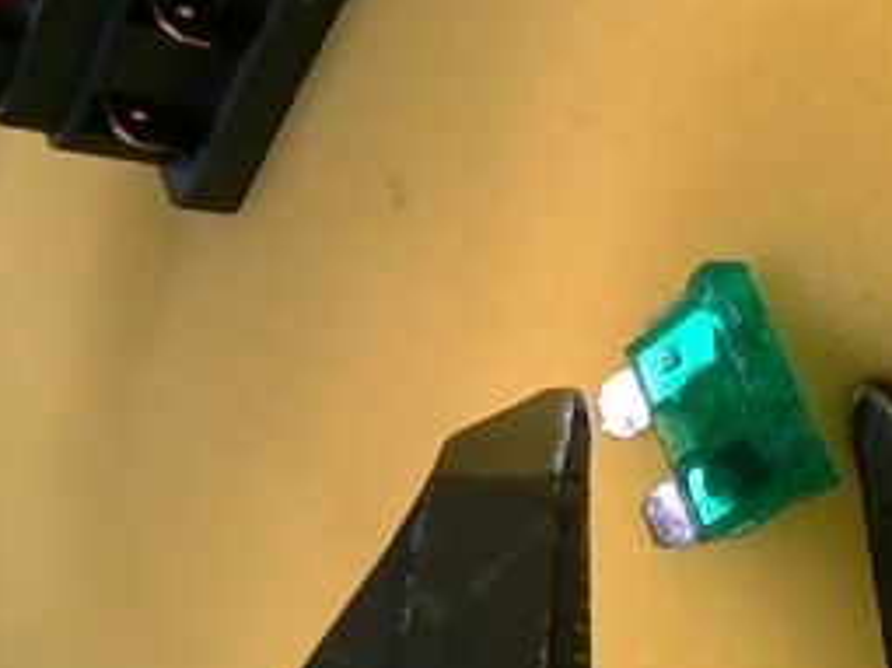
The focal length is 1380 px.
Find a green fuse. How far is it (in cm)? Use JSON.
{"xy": [725, 410], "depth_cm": 10.0}
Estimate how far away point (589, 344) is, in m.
0.12
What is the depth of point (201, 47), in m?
0.15
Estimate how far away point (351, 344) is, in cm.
14.5
